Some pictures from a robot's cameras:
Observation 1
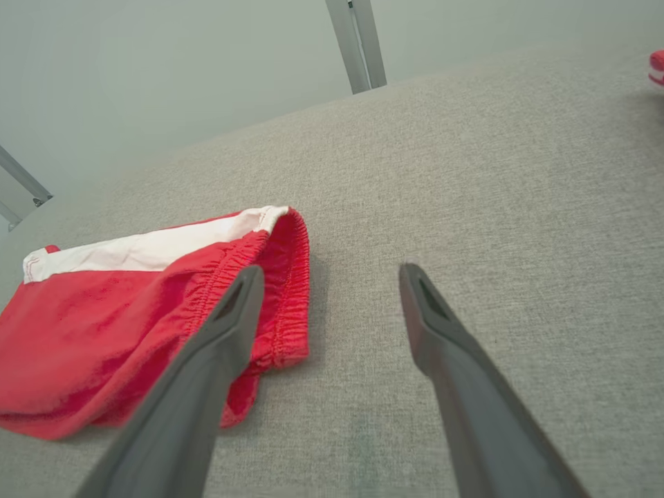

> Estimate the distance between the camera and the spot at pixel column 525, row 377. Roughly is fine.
~15 cm
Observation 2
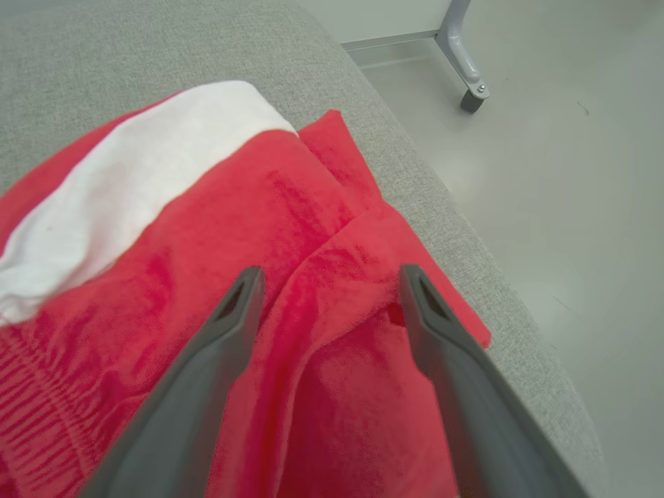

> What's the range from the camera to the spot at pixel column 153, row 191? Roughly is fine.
~15 cm
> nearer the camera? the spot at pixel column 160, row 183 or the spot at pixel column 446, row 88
the spot at pixel column 160, row 183
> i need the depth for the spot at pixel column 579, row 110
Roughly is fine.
~94 cm
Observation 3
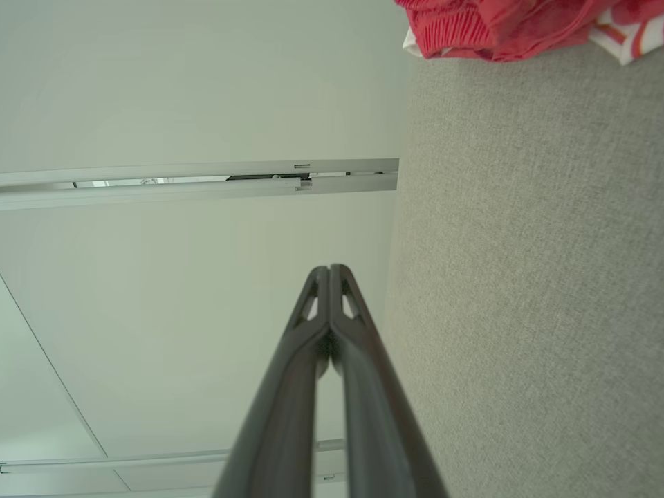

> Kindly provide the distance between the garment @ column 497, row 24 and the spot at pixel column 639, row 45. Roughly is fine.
~6 cm
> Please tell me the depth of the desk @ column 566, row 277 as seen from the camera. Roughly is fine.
~18 cm
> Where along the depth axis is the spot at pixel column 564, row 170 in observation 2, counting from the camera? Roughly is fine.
~84 cm
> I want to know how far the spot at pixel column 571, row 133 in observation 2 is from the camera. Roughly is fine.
~90 cm
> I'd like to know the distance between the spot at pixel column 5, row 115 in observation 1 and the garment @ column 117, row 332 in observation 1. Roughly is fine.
~92 cm
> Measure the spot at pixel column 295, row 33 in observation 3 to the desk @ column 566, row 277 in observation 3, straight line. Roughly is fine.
~59 cm
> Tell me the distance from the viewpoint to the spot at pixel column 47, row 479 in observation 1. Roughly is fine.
~19 cm
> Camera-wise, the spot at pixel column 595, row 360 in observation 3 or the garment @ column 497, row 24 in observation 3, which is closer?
the garment @ column 497, row 24 in observation 3
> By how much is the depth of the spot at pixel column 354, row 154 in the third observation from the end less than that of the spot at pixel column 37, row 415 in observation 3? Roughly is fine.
60 cm
